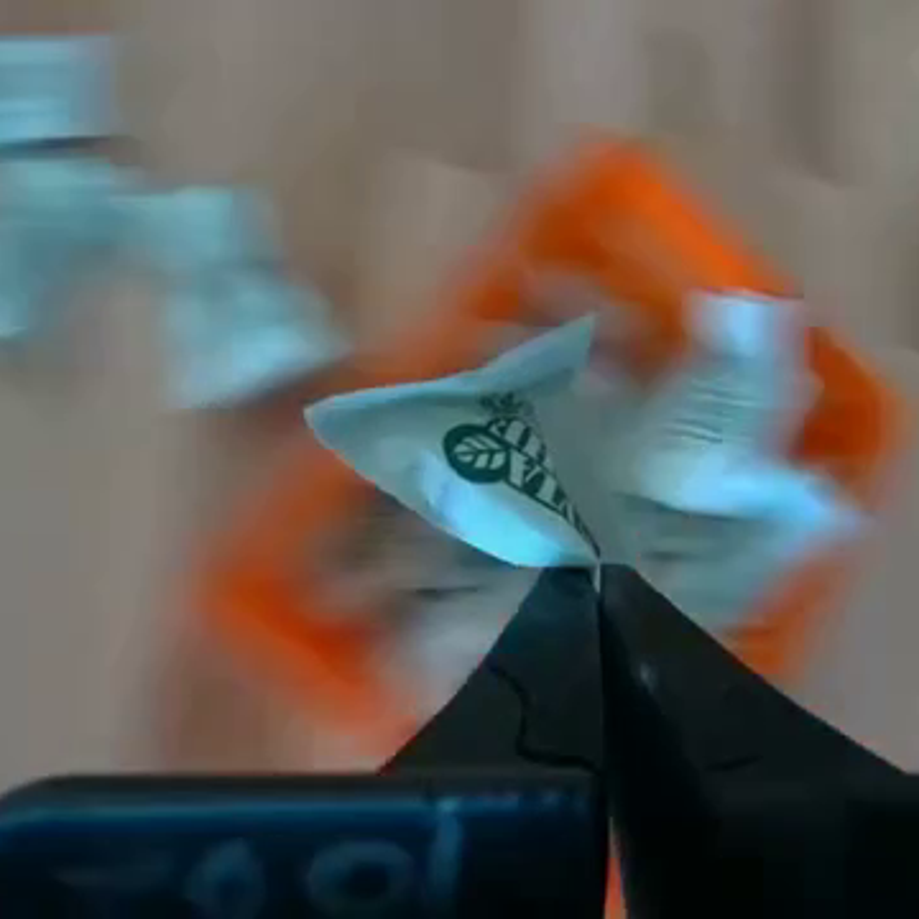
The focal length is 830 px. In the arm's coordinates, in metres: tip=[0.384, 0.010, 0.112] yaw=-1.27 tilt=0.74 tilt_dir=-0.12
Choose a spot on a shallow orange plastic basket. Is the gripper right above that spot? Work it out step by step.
Shallow orange plastic basket: pixel (611, 228)
Going straight down, the gripper lands at: (411, 670)
Gap right in the picture ≈ 0.046 m
Gap up in the picture ≈ 0.123 m
Picture right, in the arm's axes = (cos(yaw), sin(yaw)) = (cos(-1.27), sin(-1.27)) = (0.296, -0.955)
Picture up, in the arm's axes = (-sin(yaw), cos(yaw)) = (0.955, 0.296)
Move = gap right * picture right + gap up * picture up = 0.046 * (0.296, -0.955) + 0.123 * (0.955, 0.296) = (0.131, -0.008) m
New position = tip + move = (0.384, 0.010) + (0.131, -0.008) = (0.515, 0.002) m
Distance to move = sqrt(0.131^2 + (-0.008)^2) = 0.131 m
Lined up (within 0.02 m)? 0.131 >= 0.02, so no
